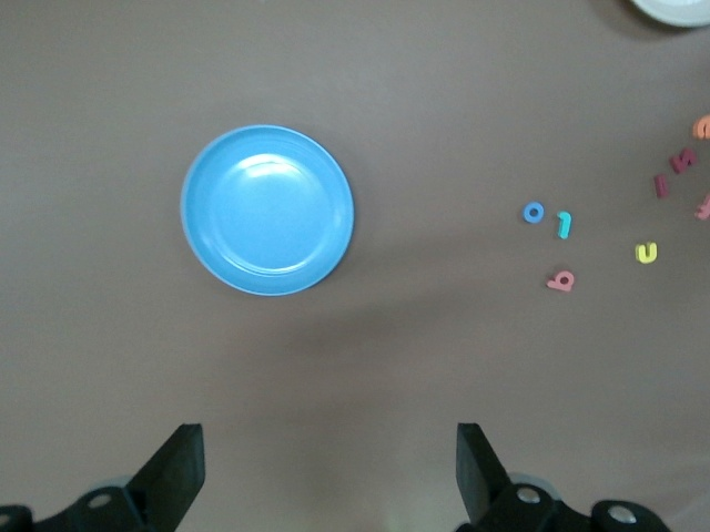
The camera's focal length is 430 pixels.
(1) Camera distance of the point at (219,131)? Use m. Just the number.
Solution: 0.498
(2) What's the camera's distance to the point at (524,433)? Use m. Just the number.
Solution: 0.601
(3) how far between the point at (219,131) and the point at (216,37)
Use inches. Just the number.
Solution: 4.0
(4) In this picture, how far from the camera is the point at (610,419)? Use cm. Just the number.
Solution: 60.1
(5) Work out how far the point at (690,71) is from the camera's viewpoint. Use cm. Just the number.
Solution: 50.0
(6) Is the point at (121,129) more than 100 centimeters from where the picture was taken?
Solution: no
